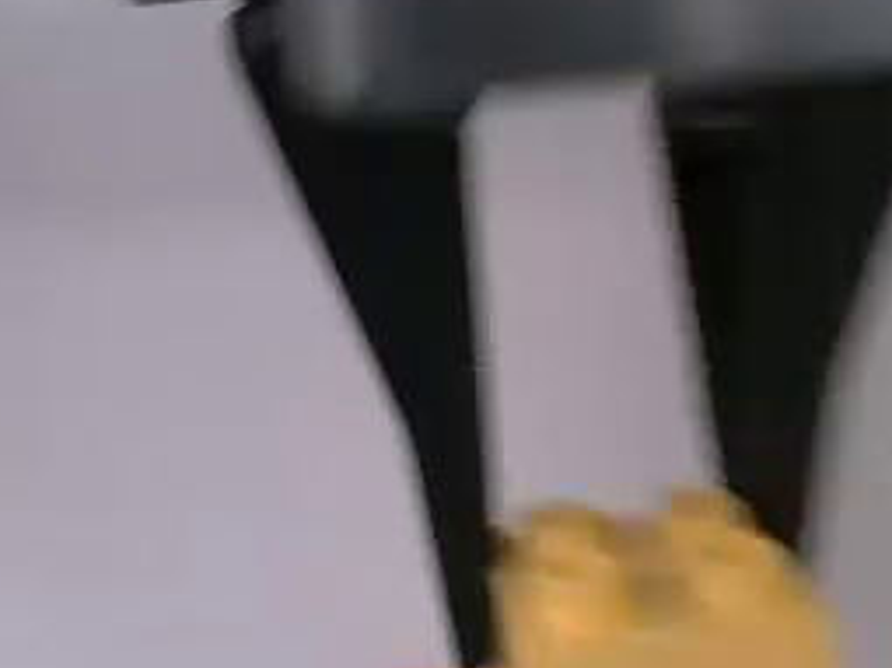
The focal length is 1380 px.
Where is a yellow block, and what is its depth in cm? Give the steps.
Position in the image: (673, 645)
Edge pixels: (510, 663), (834, 636)
Size in the image = sqrt((834 - 510)^2 + (663 - 636)^2) = 325 px
True size: about 3.3 cm
Depth = focal length * true size / size in the image = 1380 * 3.3 / 325 = 14.0 cm
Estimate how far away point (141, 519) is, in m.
0.351
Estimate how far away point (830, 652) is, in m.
0.140
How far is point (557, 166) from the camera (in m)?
0.379
